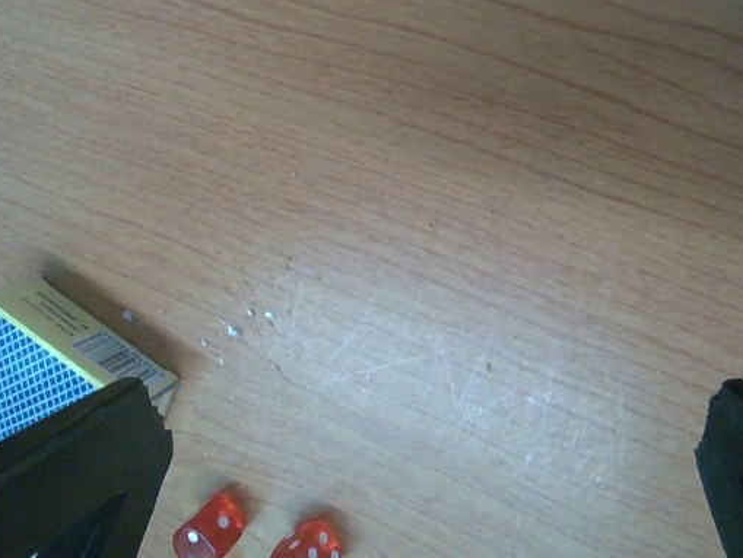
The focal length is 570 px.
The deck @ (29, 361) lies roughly 6 in from the fingertips.
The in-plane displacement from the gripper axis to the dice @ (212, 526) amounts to 3 in left and 4 in down.
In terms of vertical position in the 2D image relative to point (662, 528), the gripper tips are further up.
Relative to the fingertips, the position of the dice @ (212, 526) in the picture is lower.
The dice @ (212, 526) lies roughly 5 in from the fingertips.
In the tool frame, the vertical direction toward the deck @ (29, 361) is down.
